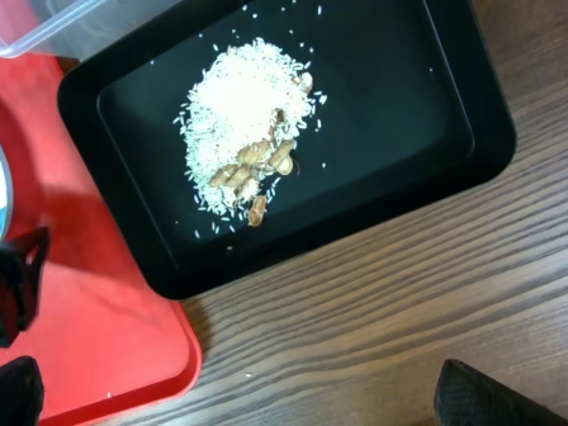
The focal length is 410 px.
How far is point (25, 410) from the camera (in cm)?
8.8
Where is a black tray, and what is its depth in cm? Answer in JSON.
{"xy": [412, 141], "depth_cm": 29.2}
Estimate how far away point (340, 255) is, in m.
0.324
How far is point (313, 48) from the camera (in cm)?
28.8
